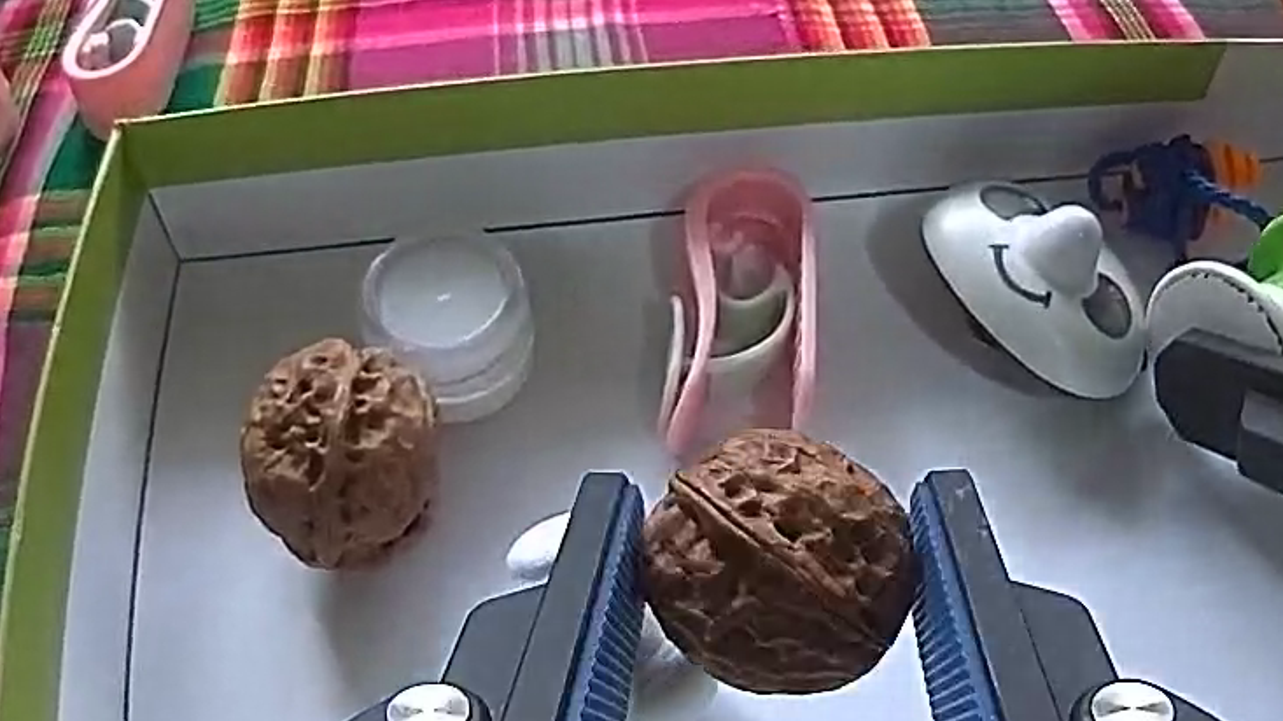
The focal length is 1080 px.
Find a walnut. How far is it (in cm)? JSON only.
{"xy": [778, 569], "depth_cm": 10.4}
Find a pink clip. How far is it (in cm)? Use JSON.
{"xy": [126, 48], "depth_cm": 20.6}
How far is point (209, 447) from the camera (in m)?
0.15
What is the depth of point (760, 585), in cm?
10.4
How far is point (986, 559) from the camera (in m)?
0.10
